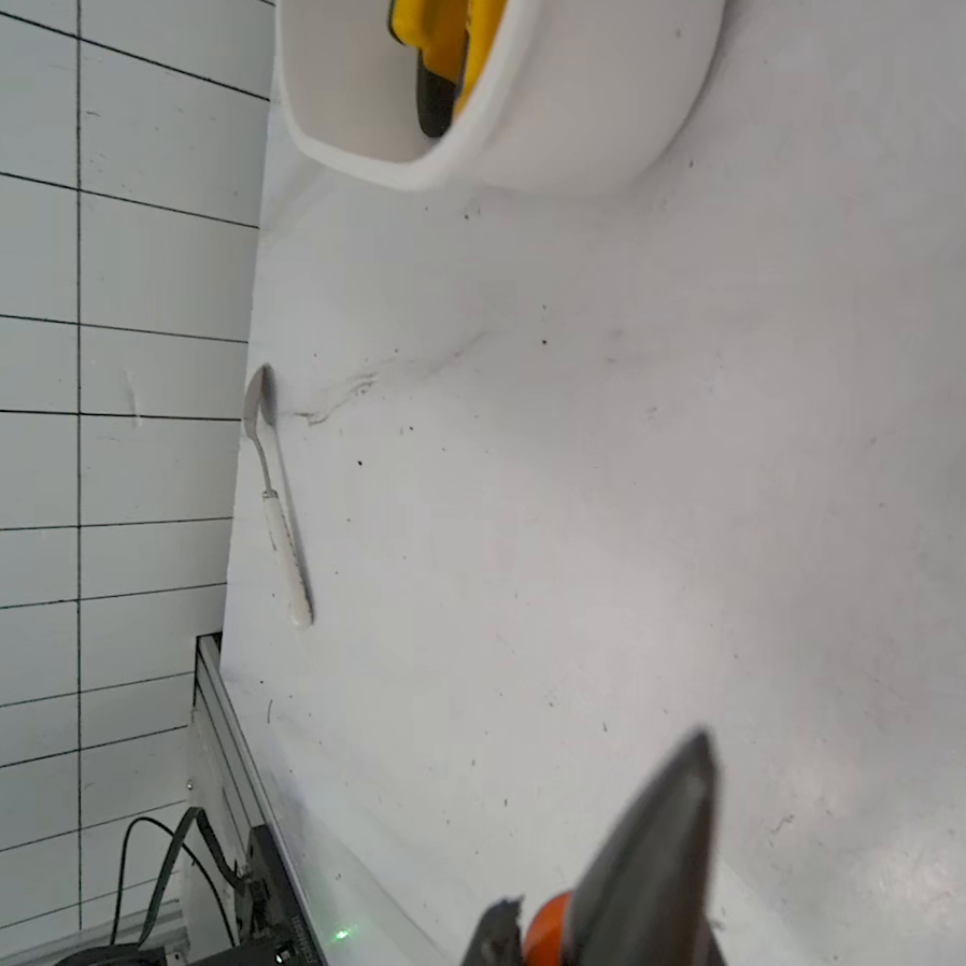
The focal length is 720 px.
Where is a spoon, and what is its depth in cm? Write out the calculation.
Pixel: (283, 522)
Endpoints: (252, 374), (296, 627)
Size in the image = sqrt((296 - 252)^2 + (627 - 374)^2) = 257 px
Physical size: about 16.3 cm
Depth = focal length * physical size / size in the image = 720 * 16.3 / 257 = 45.7 cm
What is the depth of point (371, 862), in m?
0.371
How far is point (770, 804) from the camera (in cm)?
17.8
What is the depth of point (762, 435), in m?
0.178
